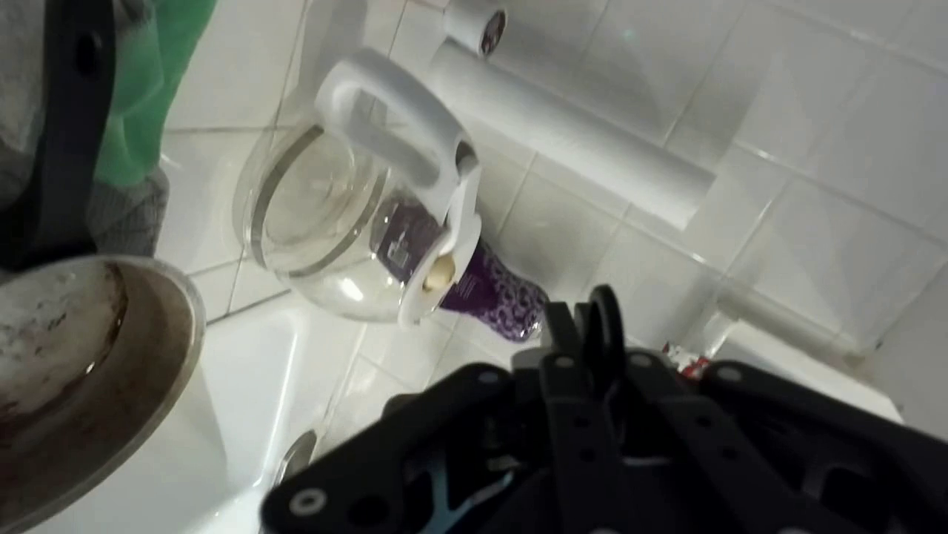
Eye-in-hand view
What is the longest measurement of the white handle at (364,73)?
108 millimeters
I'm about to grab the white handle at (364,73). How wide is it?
55 millimeters
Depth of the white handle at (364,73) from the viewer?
342 millimeters
